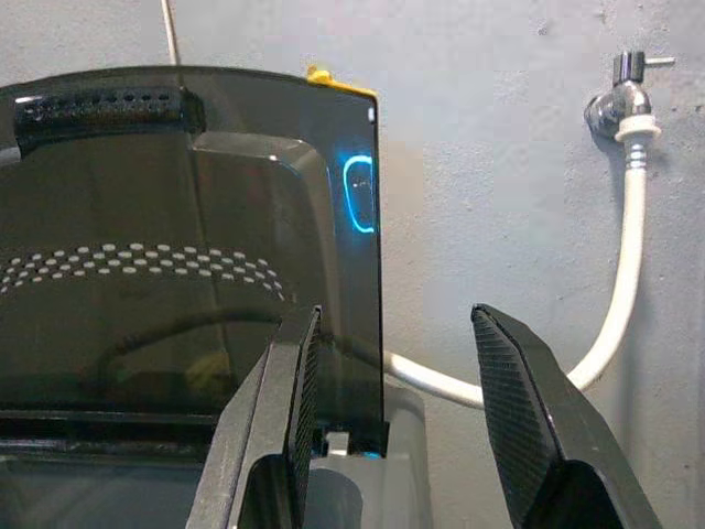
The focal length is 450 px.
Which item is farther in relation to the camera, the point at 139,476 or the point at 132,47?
the point at 132,47

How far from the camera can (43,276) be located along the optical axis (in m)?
0.398

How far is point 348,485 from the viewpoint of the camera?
0.309 meters

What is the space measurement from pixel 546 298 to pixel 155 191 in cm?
45.5

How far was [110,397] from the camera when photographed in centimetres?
40.7

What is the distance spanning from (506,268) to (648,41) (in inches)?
12.23

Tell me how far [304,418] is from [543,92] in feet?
1.844

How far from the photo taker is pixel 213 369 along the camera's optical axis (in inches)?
15.25

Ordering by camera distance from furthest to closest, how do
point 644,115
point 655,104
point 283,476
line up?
point 655,104
point 644,115
point 283,476

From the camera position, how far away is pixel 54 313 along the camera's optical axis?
1.322ft

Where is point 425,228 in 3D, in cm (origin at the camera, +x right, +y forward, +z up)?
(9.2, 55.9, 3.8)

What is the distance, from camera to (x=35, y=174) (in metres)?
0.381

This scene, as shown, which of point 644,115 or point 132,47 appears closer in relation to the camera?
point 644,115

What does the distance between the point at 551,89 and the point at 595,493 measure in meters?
0.564

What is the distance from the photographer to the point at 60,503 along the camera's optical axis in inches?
15.57

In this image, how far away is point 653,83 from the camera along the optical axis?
524 millimetres

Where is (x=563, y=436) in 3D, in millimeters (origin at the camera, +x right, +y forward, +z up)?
(33, 69, -28)

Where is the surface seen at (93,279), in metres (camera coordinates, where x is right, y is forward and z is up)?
(-0.229, 0.393, -0.018)

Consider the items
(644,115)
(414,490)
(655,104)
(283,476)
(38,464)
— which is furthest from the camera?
(655,104)

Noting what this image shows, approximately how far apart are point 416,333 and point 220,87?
36.5cm

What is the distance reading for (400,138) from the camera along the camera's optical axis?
0.553 metres

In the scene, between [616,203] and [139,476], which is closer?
[139,476]

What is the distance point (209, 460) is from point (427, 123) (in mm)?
532
